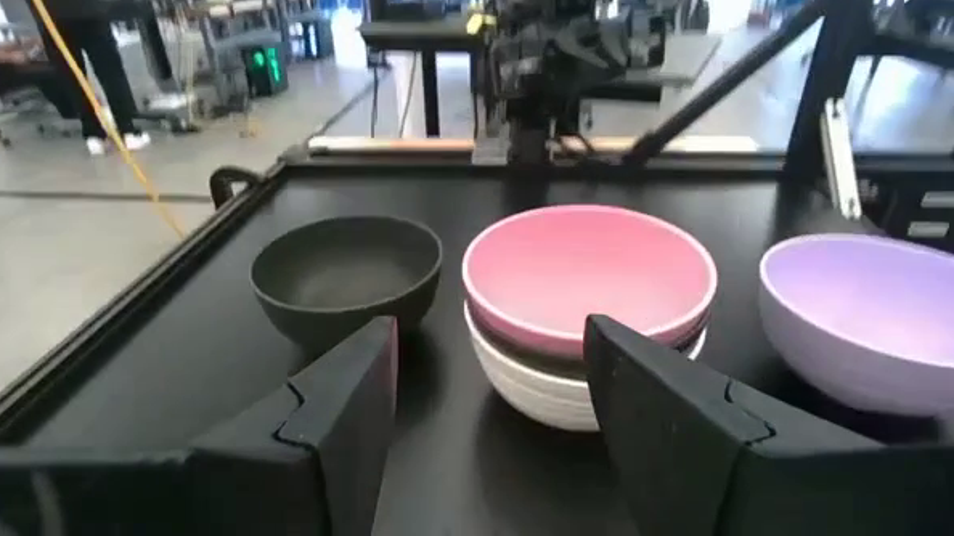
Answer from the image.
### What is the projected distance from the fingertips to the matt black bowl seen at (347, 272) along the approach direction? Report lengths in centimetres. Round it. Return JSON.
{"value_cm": 34}

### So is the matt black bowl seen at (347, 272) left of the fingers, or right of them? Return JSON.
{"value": "left"}

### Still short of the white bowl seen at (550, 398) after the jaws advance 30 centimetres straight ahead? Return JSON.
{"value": false}

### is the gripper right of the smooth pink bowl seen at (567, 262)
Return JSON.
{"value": false}

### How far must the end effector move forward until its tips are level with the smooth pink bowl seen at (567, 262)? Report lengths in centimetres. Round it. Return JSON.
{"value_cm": 27}

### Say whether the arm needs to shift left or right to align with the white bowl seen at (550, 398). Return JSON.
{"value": "right"}

